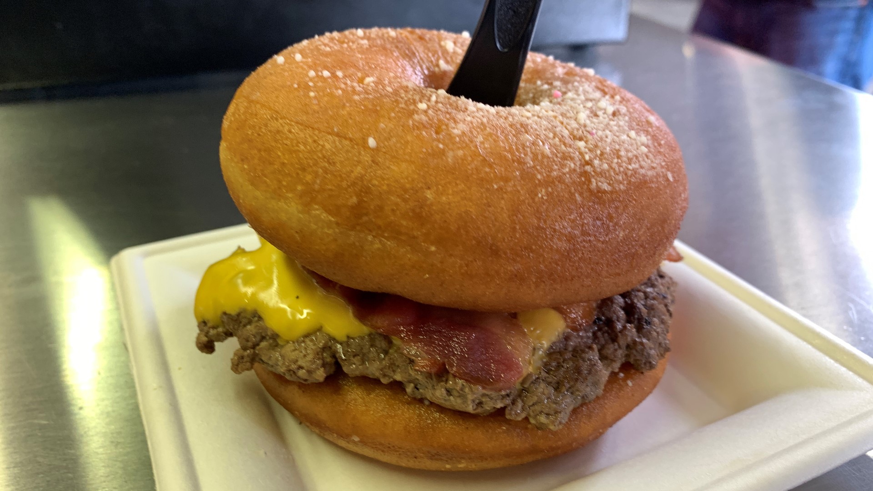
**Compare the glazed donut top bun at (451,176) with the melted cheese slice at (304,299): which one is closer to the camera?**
The glazed donut top bun.

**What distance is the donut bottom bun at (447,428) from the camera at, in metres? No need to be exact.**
0.17 m.

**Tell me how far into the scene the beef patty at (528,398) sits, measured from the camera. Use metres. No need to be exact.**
0.17 m.

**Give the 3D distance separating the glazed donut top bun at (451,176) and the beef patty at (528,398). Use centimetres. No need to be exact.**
5 cm.

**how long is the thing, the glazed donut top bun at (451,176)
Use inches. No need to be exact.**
4 in.

